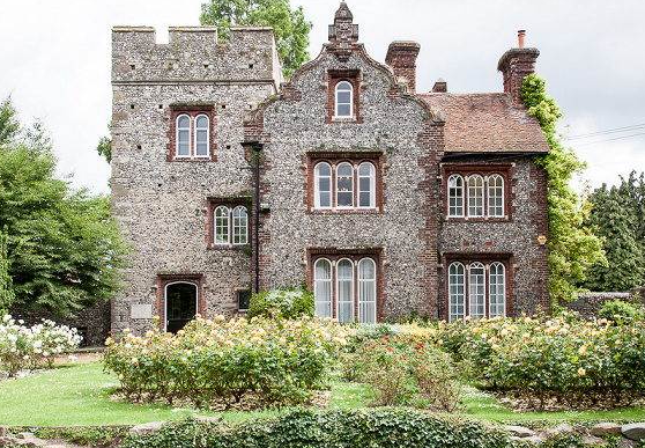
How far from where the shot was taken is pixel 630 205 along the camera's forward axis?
130ft

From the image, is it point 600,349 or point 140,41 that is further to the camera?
point 140,41

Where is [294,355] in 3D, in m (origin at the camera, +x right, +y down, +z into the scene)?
(-0.44, 2.06, 9.91)

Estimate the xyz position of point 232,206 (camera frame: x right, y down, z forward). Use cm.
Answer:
(-315, -61, 2242)

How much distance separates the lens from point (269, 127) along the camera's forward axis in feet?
64.3

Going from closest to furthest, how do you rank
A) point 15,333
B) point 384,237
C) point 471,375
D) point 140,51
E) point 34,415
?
point 34,415, point 471,375, point 15,333, point 384,237, point 140,51

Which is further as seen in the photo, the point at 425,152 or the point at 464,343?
the point at 425,152

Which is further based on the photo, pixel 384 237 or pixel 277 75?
pixel 277 75

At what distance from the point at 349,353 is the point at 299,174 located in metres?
6.96

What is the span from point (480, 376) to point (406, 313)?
20.1 ft

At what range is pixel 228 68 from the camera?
22.6m

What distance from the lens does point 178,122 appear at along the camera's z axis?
74.0 feet

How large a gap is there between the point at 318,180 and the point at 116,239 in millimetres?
7208

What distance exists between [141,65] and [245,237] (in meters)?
7.11

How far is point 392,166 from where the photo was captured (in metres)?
19.4

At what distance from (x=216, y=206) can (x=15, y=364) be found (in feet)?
29.6

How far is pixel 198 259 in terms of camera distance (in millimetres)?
22124

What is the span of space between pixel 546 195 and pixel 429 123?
4914 mm

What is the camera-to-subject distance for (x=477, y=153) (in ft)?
67.8

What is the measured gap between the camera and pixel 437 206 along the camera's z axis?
2010cm

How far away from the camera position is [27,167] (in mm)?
22002

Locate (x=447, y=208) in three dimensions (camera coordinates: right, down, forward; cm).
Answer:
(426, -51, 2120)

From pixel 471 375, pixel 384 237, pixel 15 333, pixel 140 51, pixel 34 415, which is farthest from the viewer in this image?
pixel 140 51
